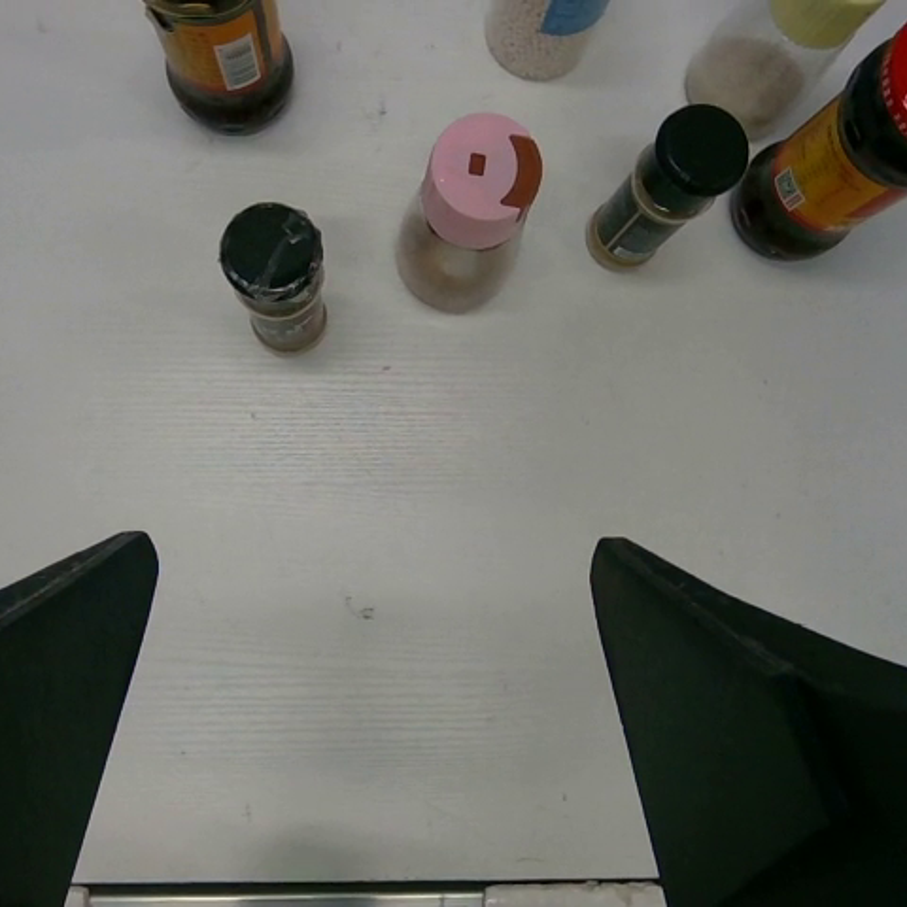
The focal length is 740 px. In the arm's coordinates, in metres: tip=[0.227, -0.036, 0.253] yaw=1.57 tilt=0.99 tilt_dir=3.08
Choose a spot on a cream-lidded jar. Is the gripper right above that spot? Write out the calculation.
Cream-lidded jar: pixel (787, 34)
Where the gripper would land: (351, 547)
Gap right in the image ≈ 0.200 m
Gap up in the image ≈ 0.238 m
Image right, in the arm's axes = (cos(yaw), sin(yaw)) = (cos(1.57), sin(1.57)) = (0.001, 1.000)
Image up, in the arm's axes = (-sin(yaw), cos(yaw)) = (-1.000, 0.001)
Move = gap right · image right + gap up · image up = 0.200 · (0.001, 1.000) + 0.238 · (-1.000, 0.001) = (-0.238, 0.200) m
New position = tip + move = (0.227, -0.036) + (-0.238, 0.200) = (-0.011, 0.164) m
Length of the move = √((-0.238)² + 0.200²) = 0.311 m
Lined up (within 0.02 m)? 0.311 ≥ 0.02, so no
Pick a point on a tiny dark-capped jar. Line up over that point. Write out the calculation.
Tiny dark-capped jar: pixel (273, 274)
Where the gripper would land: (351, 547)
Gap right in the image ≈ -0.034 m
Gap up in the image ≈ 0.106 m
Image right, in the arm's axes = (cos(yaw), sin(yaw)) = (cos(1.57), sin(1.57)) = (0.001, 1.000)
Image up, in the arm's axes = (-sin(yaw), cos(yaw)) = (-1.000, 0.001)
Move = gap right · image right + gap up · image up = -0.034 · (0.001, 1.000) + 0.106 · (-1.000, 0.001) = (-0.106, -0.034) m
New position = tip + move = (0.227, -0.036) + (-0.106, -0.034) = (0.121, -0.070) m
Length of the move = √((-0.106)² + (-0.034)²) = 0.111 m
Already lined up (within 0.02 m)? 0.111 ≥ 0.02, so no
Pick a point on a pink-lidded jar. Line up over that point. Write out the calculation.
Pink-lidded jar: pixel (465, 210)
Where the gripper would land: (351, 547)
Gap right in the image ≈ 0.043 m
Gap up in the image ≈ 0.134 m
Image right, in the arm's axes = (cos(yaw), sin(yaw)) = (cos(1.57), sin(1.57)) = (0.001, 1.000)
Image up, in the arm's axes = (-sin(yaw), cos(yaw)) = (-1.000, 0.001)
Move = gap right · image right + gap up · image up = 0.043 · (0.001, 1.000) + 0.134 · (-1.000, 0.001) = (-0.134, 0.043) m
New position = tip + move = (0.227, -0.036) + (-0.134, 0.043) = (0.093, 0.007) m
Length of the move = √((-0.134)² + 0.043²) = 0.141 m
Already lined up (within 0.02 m)? 0.141 ≥ 0.02, so no
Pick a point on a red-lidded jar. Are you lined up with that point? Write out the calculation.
Red-lidded jar: pixel (881, 133)
Where the gripper would land: (351, 547)
Gap right in the image ≈ 0.212 m
Gap up in the image ≈ 0.168 m
Image right, in the arm's axes = (cos(yaw), sin(yaw)) = (cos(1.57), sin(1.57)) = (0.001, 1.000)
Image up, in the arm's axes = (-sin(yaw), cos(yaw)) = (-1.000, 0.001)
Move = gap right · image right + gap up · image up = 0.212 · (0.001, 1.000) + 0.168 · (-1.000, 0.001) = (-0.168, 0.212) m
New position = tip + move = (0.227, -0.036) + (-0.168, 0.212) = (0.059, 0.176) m
Length of the move = √((-0.168)² + 0.212²) = 0.270 m
Lined up (within 0.02 m)? 0.270 ≥ 0.02, so no
